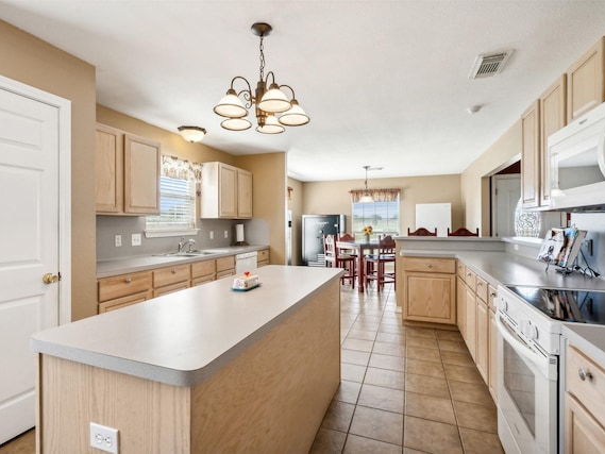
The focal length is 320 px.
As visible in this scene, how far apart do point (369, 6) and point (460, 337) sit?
3272mm

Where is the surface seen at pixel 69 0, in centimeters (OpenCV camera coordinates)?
(-124, -120, 164)

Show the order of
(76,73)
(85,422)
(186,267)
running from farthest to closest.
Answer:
(186,267) → (76,73) → (85,422)

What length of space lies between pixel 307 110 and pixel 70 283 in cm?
260

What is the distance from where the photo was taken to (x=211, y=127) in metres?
3.84

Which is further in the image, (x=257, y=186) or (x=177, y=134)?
(x=257, y=186)

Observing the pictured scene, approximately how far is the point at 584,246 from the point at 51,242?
3639mm

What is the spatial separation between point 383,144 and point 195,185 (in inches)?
111

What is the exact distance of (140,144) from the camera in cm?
309

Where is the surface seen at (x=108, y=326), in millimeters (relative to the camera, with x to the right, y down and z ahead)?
(-689, 355, 1101)

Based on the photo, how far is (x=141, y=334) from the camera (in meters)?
1.03

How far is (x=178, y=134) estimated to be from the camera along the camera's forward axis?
4.10 meters

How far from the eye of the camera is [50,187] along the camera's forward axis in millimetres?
2009

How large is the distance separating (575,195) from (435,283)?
82.7 inches

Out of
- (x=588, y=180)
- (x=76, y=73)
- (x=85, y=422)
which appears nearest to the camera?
(x=85, y=422)

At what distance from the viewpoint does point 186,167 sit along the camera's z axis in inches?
166

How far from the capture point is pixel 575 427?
44.4 inches

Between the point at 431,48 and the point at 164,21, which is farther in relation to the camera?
the point at 431,48

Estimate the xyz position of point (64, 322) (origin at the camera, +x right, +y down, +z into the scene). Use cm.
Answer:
(-160, 64, 207)

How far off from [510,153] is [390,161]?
7.58 ft

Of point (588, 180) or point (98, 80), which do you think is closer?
point (588, 180)

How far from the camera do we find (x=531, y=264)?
9.28 ft

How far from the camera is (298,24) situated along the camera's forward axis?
1895 millimetres
